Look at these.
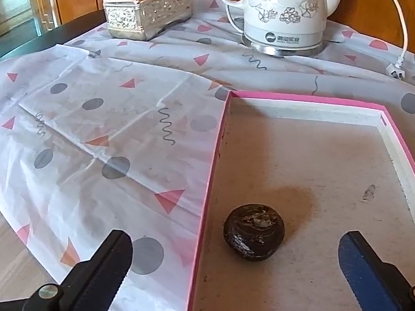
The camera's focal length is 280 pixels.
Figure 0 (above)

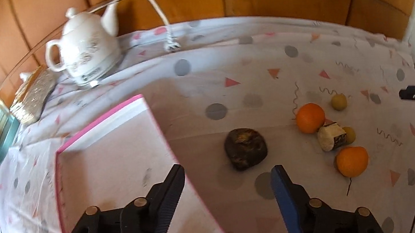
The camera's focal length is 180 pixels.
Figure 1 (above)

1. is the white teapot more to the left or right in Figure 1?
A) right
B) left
B) left
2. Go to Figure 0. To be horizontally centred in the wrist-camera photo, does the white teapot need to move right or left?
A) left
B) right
A) left
